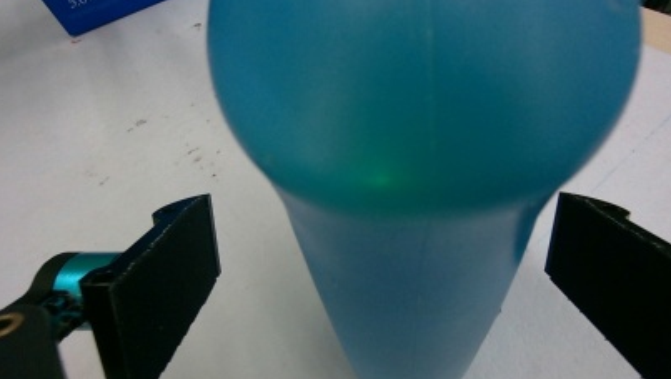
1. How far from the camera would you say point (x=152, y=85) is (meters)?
0.320 m.
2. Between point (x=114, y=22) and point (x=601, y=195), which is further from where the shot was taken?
Point (x=114, y=22).
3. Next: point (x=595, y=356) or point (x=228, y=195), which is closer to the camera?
Point (x=595, y=356).
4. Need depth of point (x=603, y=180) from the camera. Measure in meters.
0.207 m.
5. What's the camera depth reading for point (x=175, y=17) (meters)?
0.392 m.
